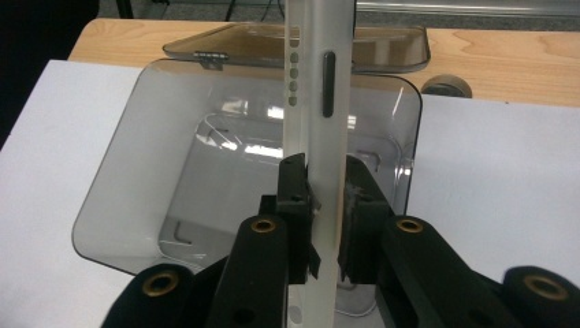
Of the slim white phone at <319, 103> and the white tabletop at <499, 178>, which sits deeper in the scene? -> the white tabletop
depth of pixel <257, 25> -> approximately 38.7 cm
I need the actual distance from the white tabletop at <499, 178> to the slim white phone at <319, 103>, not the on-screen one. -> approximately 25.1 cm
Is pixel <494, 78> located more distant from the camera compared to pixel <361, 269>? -> yep
What distance separates pixel <494, 78> from pixel <23, 159>? -> approximately 57.5 cm
Does pixel <71, 268> lie farther from the camera than pixel <127, 146>? -> yep
